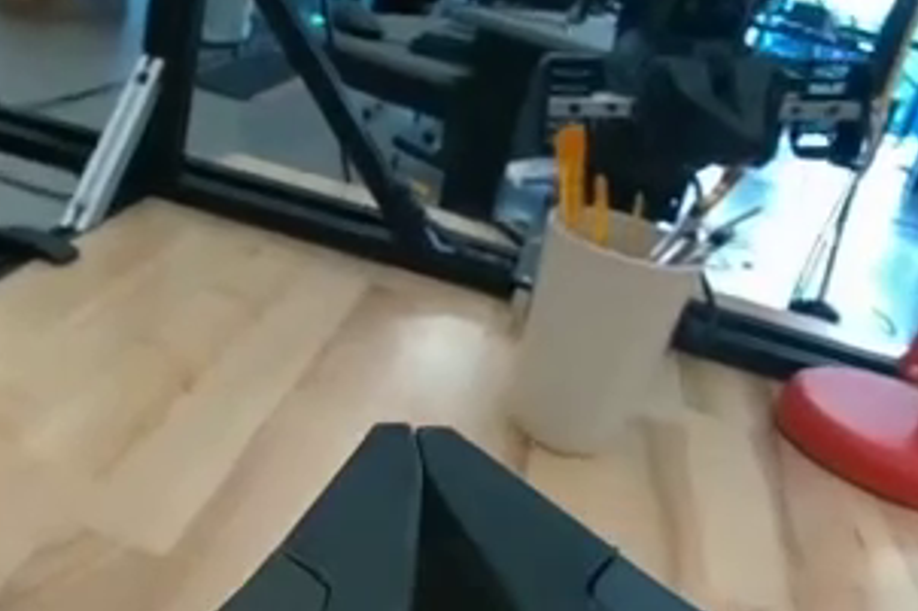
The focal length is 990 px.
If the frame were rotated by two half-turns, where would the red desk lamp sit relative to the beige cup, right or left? right
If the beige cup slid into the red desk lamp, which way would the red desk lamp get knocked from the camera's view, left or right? right
